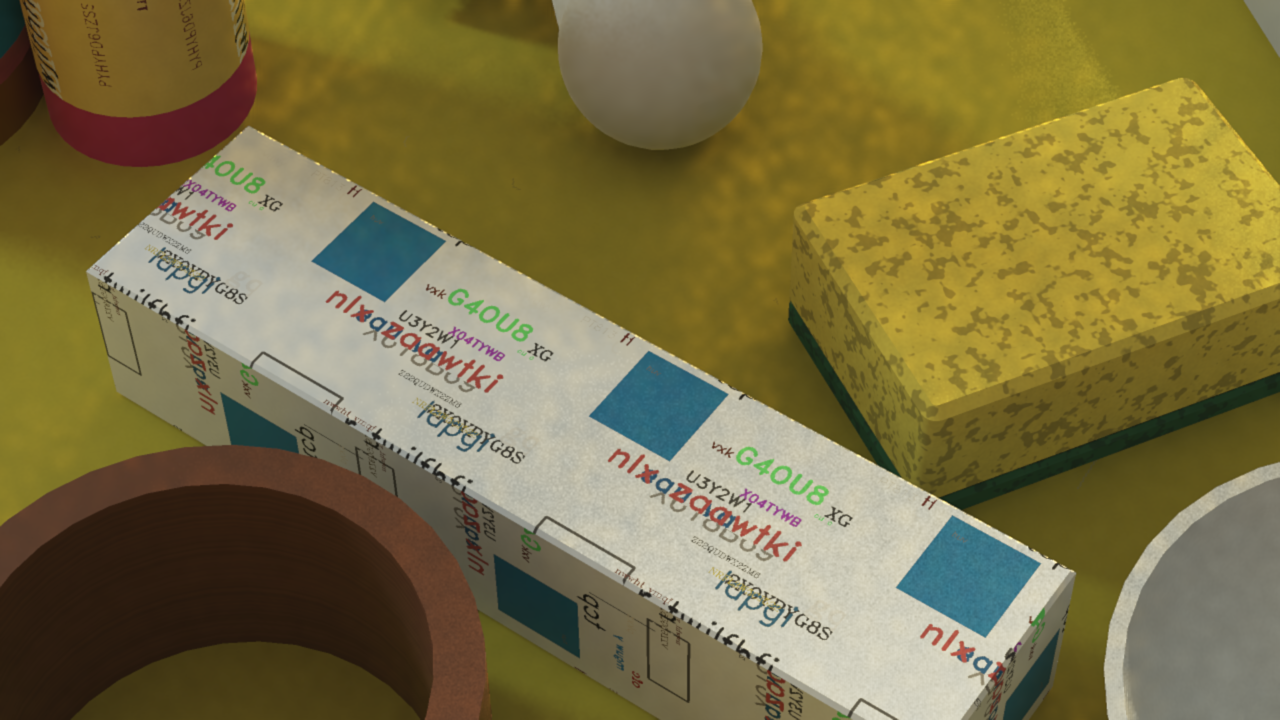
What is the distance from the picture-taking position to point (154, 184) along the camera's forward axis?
0.559 metres

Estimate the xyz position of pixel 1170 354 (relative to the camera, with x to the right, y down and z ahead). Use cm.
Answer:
(9.8, -0.1, 49.3)

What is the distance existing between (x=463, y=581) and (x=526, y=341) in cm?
6.2

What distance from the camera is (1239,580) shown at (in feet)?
1.548

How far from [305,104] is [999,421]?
0.176 metres

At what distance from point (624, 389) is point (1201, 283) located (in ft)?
0.362

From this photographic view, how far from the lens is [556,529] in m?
0.456

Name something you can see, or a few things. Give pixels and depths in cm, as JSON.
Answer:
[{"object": "box", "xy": [570, 461], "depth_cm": 46.5}]

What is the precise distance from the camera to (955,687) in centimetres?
43.5

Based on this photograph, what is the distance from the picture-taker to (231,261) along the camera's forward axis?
1.626ft

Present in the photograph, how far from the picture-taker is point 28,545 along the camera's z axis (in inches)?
17.38

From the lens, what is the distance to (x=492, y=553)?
471mm

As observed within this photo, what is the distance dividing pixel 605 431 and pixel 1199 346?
11.4 cm

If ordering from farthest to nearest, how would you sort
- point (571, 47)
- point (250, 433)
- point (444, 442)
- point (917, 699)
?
point (571, 47) > point (250, 433) > point (444, 442) > point (917, 699)

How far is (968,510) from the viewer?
50.4 centimetres

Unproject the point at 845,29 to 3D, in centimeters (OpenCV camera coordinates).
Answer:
(4.5, -7.3, 58.7)

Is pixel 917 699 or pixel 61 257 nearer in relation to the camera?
pixel 917 699

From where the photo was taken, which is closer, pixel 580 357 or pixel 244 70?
pixel 580 357
